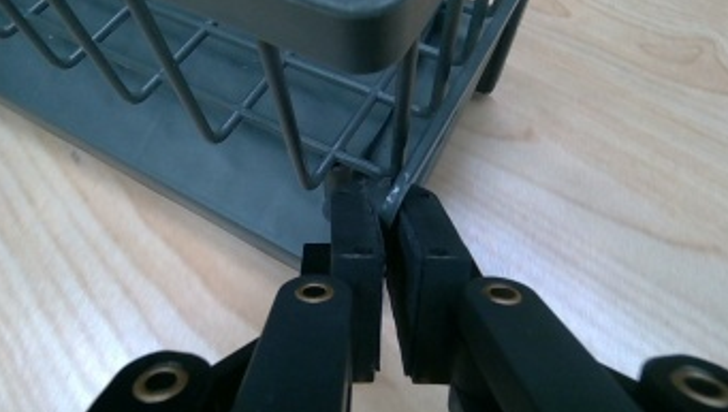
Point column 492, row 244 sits 15.0 cm from the camera.
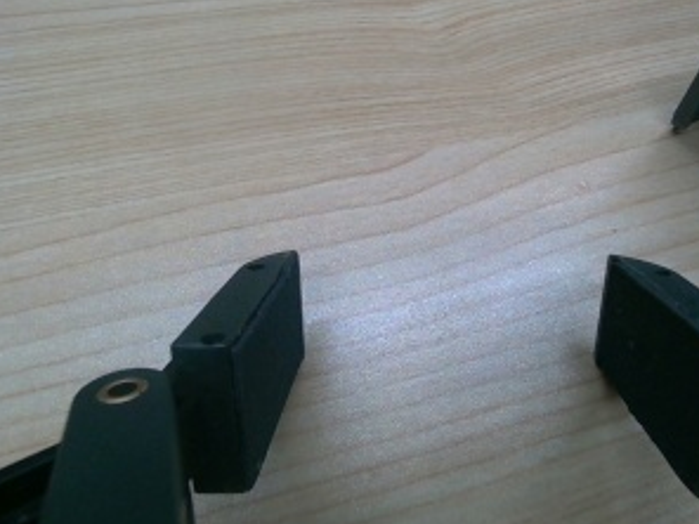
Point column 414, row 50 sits 15.2 cm from the camera.
